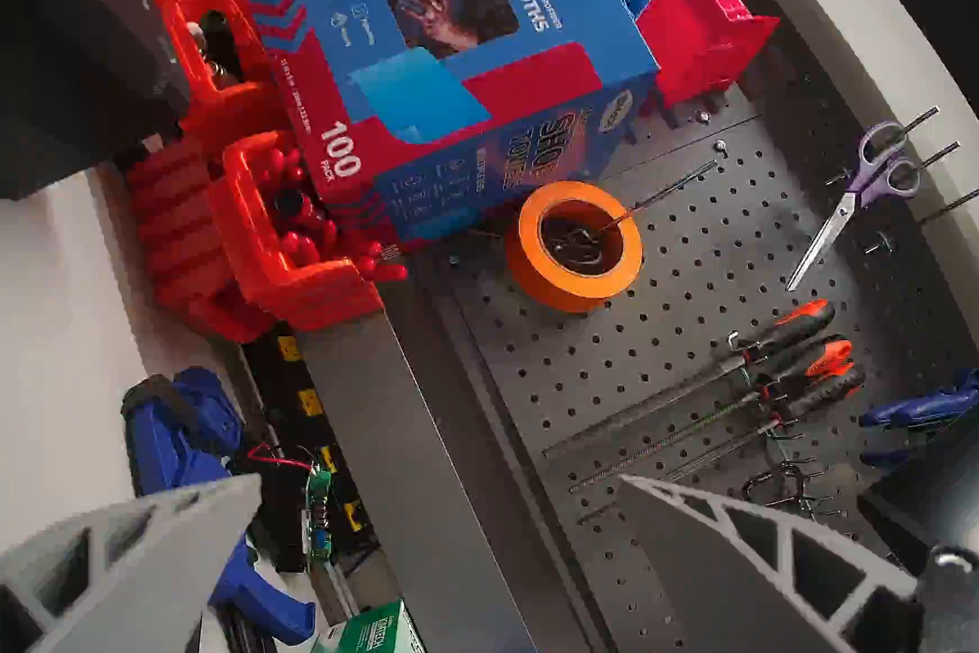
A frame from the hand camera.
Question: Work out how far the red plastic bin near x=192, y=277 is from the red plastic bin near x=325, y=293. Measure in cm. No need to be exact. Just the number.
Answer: 11

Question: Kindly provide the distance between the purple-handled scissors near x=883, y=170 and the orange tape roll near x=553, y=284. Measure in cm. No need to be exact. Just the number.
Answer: 33

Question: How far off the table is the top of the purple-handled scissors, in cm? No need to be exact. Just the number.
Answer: 65

